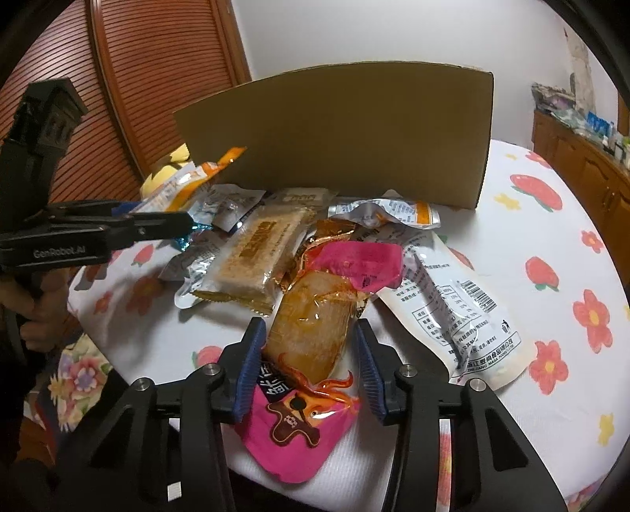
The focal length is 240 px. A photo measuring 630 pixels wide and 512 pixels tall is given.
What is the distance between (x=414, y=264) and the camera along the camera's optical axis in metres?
0.13

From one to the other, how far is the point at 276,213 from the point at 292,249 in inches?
1.59

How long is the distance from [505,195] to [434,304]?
17.9 centimetres

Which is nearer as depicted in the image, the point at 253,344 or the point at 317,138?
the point at 253,344

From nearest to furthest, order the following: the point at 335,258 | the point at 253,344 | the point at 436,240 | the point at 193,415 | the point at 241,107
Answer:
1. the point at 193,415
2. the point at 253,344
3. the point at 335,258
4. the point at 436,240
5. the point at 241,107

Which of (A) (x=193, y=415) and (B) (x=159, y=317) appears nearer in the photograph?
(A) (x=193, y=415)

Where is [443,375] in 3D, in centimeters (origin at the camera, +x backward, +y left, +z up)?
(-9.7, -6.7, -5.7)

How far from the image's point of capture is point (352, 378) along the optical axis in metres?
0.10

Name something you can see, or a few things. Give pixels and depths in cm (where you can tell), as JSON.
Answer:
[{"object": "pink-ended snack pack", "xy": [311, 339], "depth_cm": 9.4}, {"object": "barcode", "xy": [478, 297], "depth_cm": 10.7}, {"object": "flowered cloth", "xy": [551, 252]}, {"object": "brown bar pack", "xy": [256, 252], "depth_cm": 15.2}]

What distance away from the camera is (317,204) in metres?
0.20

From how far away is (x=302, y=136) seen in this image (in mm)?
184

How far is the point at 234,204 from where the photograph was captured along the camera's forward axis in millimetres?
227

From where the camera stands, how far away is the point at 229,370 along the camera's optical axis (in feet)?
0.25

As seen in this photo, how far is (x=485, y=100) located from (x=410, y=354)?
171mm

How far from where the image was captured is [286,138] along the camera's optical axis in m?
0.19

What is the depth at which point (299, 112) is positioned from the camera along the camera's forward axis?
167mm

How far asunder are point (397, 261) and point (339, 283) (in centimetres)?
3.0

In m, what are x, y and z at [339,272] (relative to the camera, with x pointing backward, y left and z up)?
(-0.116, -0.015, -0.006)
